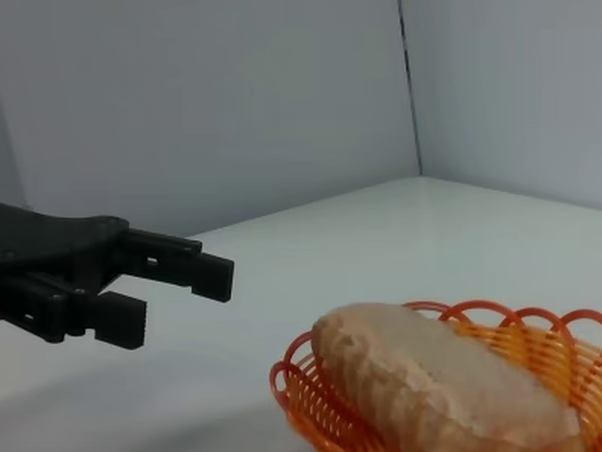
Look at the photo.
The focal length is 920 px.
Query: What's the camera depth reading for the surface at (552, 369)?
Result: 0.417 meters
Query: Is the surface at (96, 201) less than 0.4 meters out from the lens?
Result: no
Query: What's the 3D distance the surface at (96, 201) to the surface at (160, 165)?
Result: 0.068 meters
